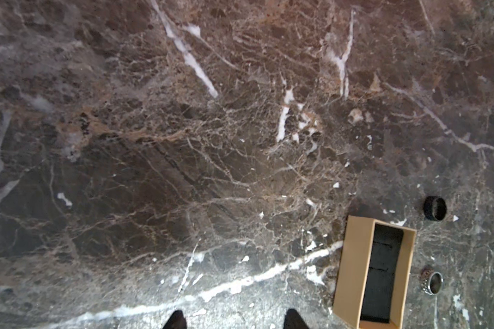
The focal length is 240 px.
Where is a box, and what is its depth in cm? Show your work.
Position in the image: (369, 300)
Edge pixels: (339, 270), (407, 281)
Size in the image = sqrt((407 - 339)^2 + (281 - 270)^2) = 69 px
Physical size ≈ 5.4 cm
Depth = focal length * physical size / size in the image = 240 * 5.4 / 69 = 18.8 cm
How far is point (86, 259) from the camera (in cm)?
13.6
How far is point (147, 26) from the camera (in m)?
0.147
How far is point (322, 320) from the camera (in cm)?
19.2
